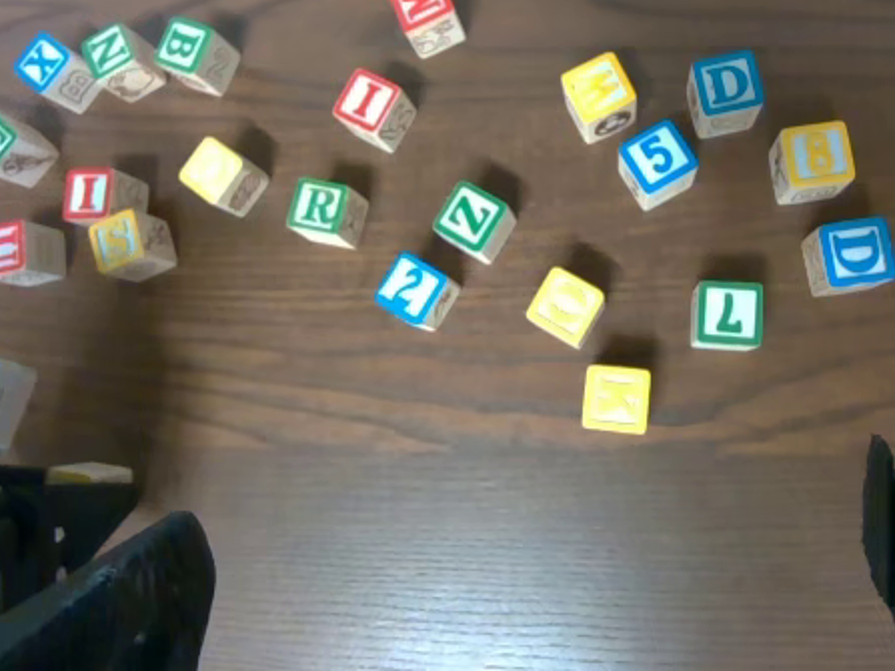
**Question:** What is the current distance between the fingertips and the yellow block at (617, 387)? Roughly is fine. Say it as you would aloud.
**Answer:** Nine inches.

